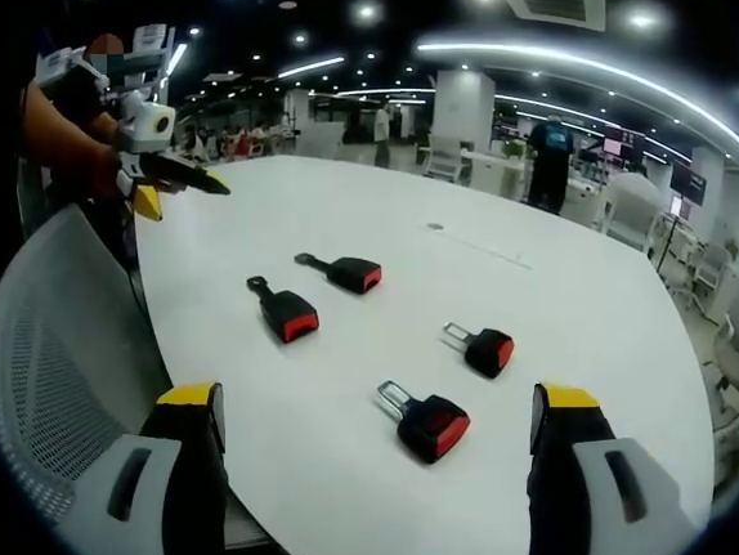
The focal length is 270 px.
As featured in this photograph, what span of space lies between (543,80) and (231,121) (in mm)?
6966

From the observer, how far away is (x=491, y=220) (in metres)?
0.77

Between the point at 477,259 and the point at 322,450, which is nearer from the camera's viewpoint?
the point at 322,450

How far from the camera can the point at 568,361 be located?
0.920ft

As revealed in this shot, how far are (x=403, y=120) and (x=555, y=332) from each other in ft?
20.21

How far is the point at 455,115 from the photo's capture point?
4532 millimetres

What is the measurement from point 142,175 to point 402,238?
515mm

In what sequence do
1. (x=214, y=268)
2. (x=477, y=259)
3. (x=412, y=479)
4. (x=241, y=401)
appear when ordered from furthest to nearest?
(x=477, y=259) > (x=214, y=268) > (x=241, y=401) > (x=412, y=479)

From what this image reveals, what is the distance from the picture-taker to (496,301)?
15.70 inches

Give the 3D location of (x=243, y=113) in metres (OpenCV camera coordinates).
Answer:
(-3.053, -3.959, 5.243)

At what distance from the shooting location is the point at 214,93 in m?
4.56

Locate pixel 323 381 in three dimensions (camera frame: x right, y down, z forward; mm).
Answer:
(-47, 108, 265)

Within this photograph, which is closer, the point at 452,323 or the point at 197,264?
the point at 452,323

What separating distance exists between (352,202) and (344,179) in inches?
15.85

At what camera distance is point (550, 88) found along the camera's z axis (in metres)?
3.44

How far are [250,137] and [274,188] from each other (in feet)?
14.03

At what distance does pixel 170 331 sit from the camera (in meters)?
0.30

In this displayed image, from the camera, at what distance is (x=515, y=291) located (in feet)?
1.40

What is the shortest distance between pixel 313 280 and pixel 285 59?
21.778ft

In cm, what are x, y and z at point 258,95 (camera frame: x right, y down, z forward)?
(-273.4, -443.9, 519.1)

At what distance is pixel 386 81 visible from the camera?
5174 mm

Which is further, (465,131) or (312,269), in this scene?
(465,131)

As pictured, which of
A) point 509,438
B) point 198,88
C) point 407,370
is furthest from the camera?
point 198,88
